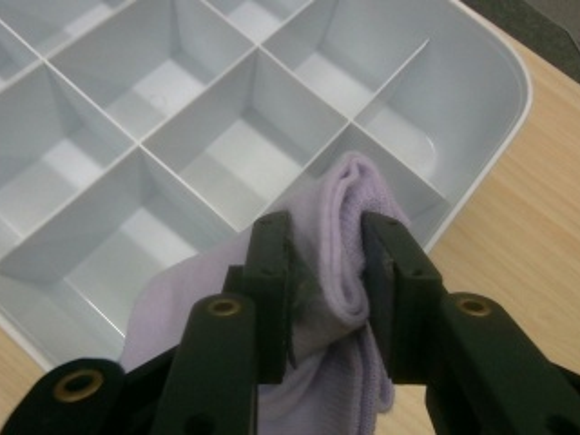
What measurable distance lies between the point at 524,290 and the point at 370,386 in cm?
19.7

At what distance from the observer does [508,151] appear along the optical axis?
0.273 meters

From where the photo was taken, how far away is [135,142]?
0.174m

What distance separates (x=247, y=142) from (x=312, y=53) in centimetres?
8.1

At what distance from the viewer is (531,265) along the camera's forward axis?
0.250m

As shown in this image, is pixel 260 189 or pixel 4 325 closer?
pixel 4 325

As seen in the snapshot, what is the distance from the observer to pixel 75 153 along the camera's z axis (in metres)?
0.224

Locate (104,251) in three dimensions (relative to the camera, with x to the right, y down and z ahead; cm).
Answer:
(-10.0, 1.8, 21.1)

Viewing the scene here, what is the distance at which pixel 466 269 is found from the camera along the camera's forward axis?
24.3 centimetres

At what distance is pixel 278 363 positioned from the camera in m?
0.074

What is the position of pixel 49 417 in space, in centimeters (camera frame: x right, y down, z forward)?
(-3.1, 2.6, 5.0)

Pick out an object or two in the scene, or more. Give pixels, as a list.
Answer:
- lilac sock (339, 272)

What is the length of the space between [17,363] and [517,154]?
325mm

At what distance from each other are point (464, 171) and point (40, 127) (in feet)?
0.748

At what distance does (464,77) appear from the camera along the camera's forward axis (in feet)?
0.721

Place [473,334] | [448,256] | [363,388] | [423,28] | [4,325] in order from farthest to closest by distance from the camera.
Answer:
[448,256] > [423,28] > [4,325] > [363,388] > [473,334]

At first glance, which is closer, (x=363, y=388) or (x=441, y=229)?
(x=363, y=388)

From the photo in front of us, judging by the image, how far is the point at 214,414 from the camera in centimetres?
4.7
